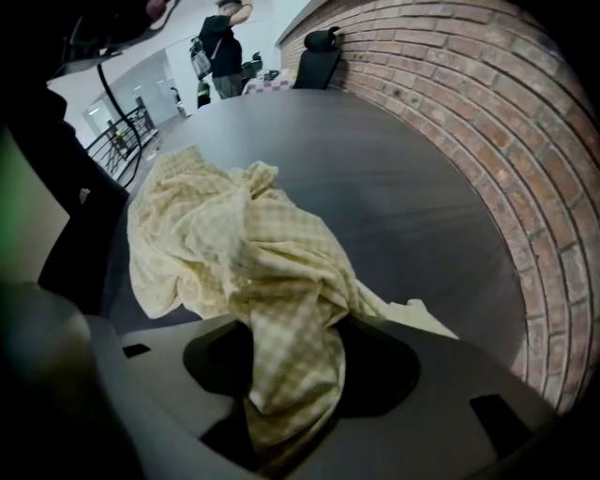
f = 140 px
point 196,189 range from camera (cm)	9
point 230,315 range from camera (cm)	7
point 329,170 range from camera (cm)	19
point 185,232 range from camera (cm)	8
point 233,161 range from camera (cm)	20
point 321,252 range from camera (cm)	8
